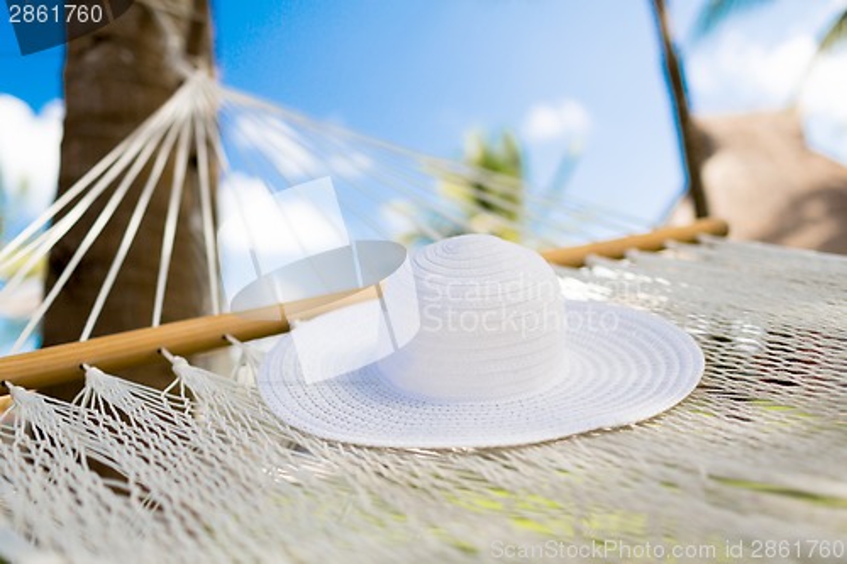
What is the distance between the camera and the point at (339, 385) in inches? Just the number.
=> 42.6
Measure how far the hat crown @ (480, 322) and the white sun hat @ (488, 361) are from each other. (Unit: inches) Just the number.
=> 1.4
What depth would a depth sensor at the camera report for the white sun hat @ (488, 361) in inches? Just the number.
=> 40.5
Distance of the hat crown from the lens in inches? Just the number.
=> 40.4
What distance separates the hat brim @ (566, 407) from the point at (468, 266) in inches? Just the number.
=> 5.9
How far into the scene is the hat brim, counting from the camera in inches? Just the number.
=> 39.3
